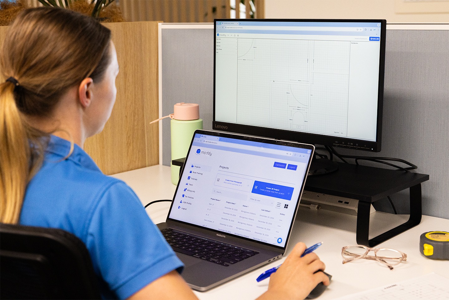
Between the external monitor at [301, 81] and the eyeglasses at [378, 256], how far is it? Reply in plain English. Straight-line distance, the eyeglasses at [378, 256] to the external monitor at [301, 81]: 0.48 meters.
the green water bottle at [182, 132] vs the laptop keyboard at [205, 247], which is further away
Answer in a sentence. Out of the green water bottle at [182, 132] and the laptop keyboard at [205, 247], the one further from the camera is the green water bottle.
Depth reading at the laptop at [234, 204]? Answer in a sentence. Measured from the camera, the laptop at [234, 204] is 1.77 meters away.
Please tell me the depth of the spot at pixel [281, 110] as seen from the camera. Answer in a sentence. The distance between the lens and the spot at pixel [281, 110] is 1.93 meters.
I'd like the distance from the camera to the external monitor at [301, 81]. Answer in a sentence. The depth of the external monitor at [301, 81] is 1.89 meters.
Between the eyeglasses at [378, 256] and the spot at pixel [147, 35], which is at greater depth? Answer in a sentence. Of the eyeglasses at [378, 256] and the spot at pixel [147, 35], the one with the larger depth is the spot at pixel [147, 35].
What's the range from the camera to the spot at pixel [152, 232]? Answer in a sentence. The distance between the camera and the spot at pixel [152, 232] comes out to 1.30 meters.
